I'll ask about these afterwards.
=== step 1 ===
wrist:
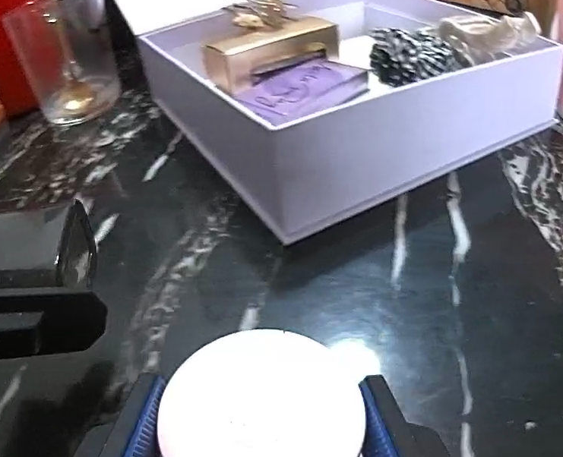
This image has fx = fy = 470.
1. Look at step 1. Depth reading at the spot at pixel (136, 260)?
8.8 in
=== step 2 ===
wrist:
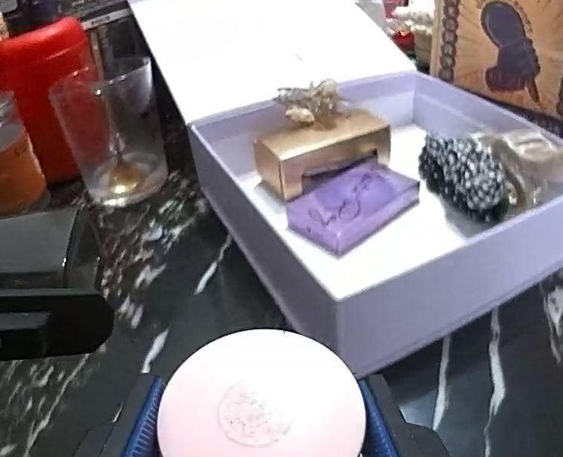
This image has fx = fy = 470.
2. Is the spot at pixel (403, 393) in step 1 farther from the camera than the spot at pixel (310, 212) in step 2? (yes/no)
no
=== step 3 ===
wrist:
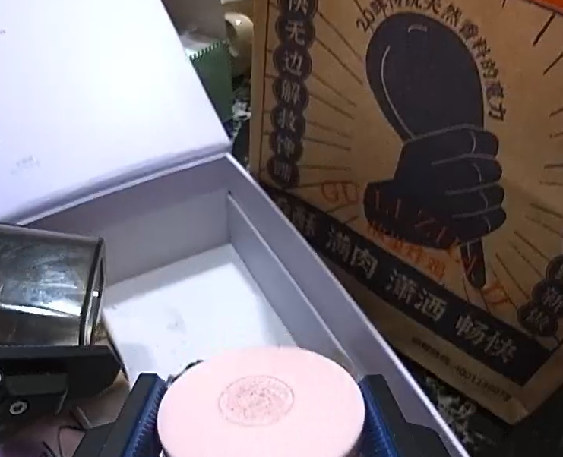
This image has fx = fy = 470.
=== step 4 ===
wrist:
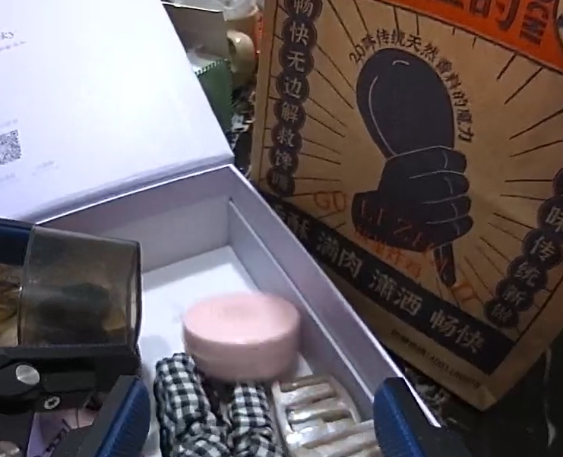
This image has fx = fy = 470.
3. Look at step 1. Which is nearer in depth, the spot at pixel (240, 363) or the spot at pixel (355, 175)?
the spot at pixel (240, 363)
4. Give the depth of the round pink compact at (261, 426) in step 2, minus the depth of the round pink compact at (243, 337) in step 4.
-3.2 in
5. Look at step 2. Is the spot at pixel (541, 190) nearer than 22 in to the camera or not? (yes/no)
yes
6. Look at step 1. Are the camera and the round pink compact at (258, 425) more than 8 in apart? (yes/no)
no
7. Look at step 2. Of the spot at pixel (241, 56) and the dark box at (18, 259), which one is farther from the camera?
the spot at pixel (241, 56)
